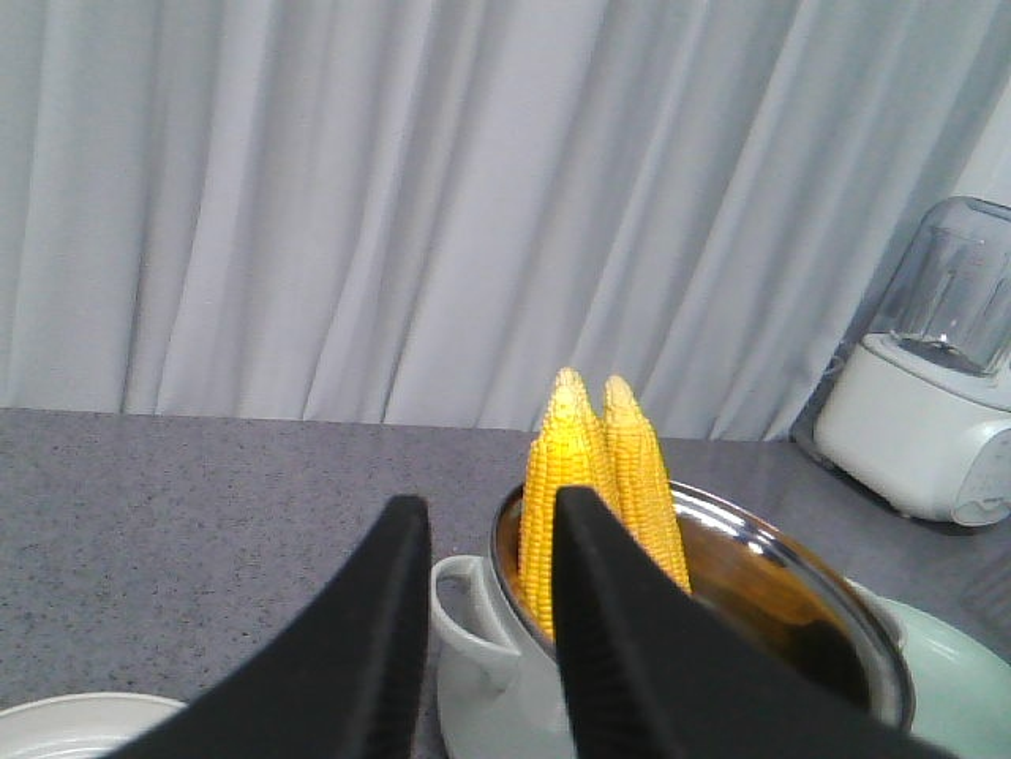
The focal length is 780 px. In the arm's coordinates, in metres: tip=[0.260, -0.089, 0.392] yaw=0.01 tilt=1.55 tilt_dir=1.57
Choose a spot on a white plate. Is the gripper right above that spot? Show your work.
White plate: at (79, 726)
Where the gripper would land: below the picture
Offset right in the picture ≈ -0.124 m
Offset up in the picture ≈ 0.194 m
Picture right, in the arm's axes = (cos(yaw), sin(yaw)) = (cos(0.01), sin(0.01)) = (1.000, 0.010)
Picture up, in the arm's axes = (-sin(yaw), cos(yaw)) = (-0.010, 1.000)
Move = offset right · picture right + offset up · picture up = -0.124 · (1.000, 0.010) + 0.194 · (-0.010, 1.000) = (-0.126, 0.193) m
New position = tip + move = (0.260, -0.089) + (-0.126, 0.193) = (0.134, 0.104) m
Distance to move = √((-0.126)² + 0.193²) = 0.230 m
Lined up (within 0.02 m)? 0.230 ≥ 0.02, so no
